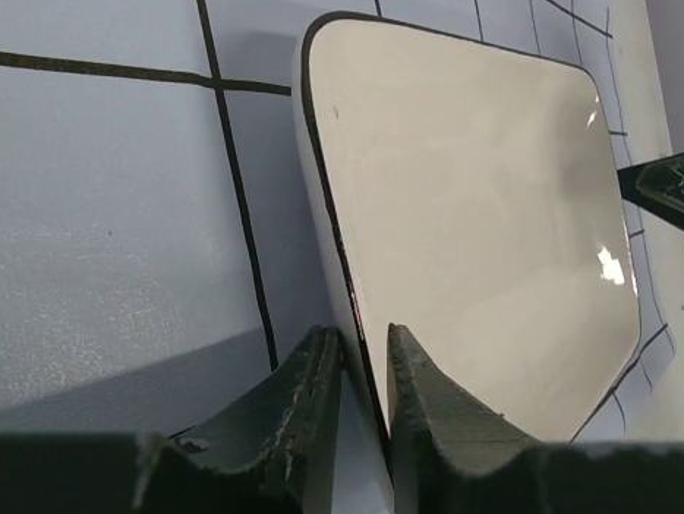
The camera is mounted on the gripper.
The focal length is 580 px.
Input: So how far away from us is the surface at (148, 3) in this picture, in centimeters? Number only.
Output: 13.7
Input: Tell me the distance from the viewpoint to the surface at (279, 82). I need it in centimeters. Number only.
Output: 16.7
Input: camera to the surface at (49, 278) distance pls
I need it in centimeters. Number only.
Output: 11.2
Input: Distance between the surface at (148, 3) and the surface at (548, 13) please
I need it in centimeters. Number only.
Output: 29.6
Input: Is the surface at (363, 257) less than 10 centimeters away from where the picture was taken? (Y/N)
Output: N
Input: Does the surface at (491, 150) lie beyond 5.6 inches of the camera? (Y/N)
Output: Y
